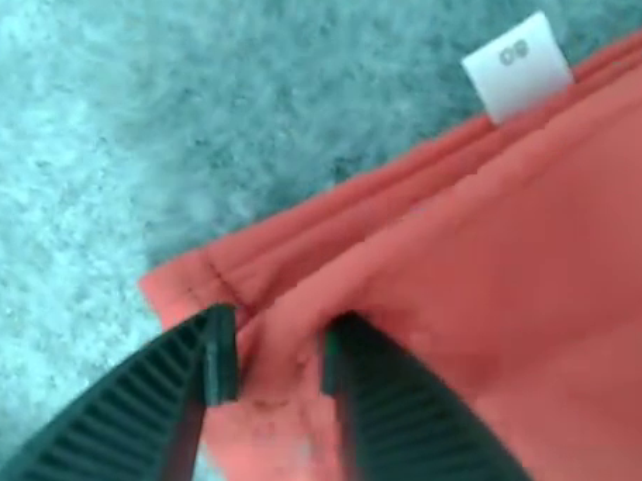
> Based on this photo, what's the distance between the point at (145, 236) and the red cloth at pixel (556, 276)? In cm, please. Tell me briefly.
Best guess: 8.2 cm.
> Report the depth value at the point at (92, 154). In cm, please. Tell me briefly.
Close to 12.8 cm.
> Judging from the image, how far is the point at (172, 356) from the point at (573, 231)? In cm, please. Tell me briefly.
Around 7.7 cm, point to point.
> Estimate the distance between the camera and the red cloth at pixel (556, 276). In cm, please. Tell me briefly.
The red cloth at pixel (556, 276) sits about 12.5 cm away.
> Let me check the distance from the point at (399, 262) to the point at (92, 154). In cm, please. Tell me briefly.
I get 6.6 cm.
